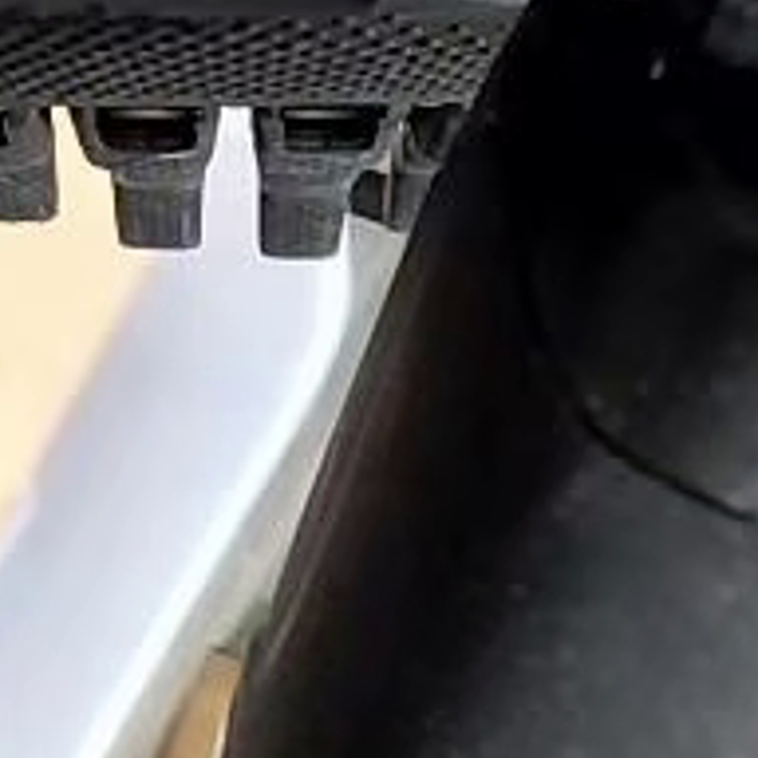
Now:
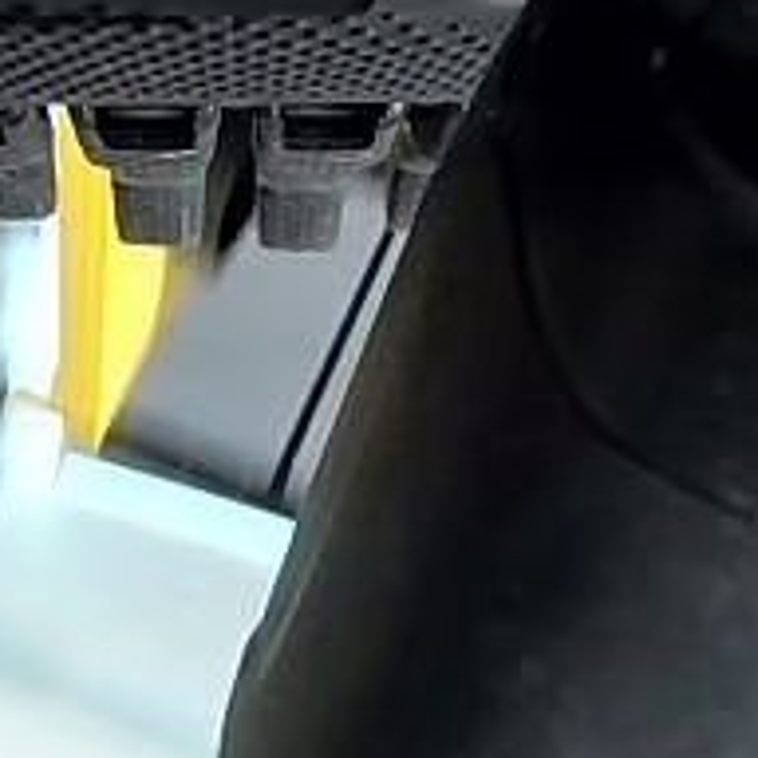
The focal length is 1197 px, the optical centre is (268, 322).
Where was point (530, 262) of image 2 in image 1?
on the gripper
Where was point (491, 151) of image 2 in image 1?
on the gripper
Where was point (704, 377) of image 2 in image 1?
on the gripper
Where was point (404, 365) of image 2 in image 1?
on the gripper
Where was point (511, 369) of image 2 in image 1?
on the gripper
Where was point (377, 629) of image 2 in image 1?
on the gripper
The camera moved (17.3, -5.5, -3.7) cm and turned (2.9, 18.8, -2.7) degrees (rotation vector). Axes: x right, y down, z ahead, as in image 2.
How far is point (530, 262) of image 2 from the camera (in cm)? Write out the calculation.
Same point in image 1: it moves with the camera, so can't triangulate
Depth ≈ 6.5 cm
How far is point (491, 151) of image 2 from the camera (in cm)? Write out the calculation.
Same point in image 1: it moves with the camera, so can't triangulate
Depth ≈ 6.6 cm
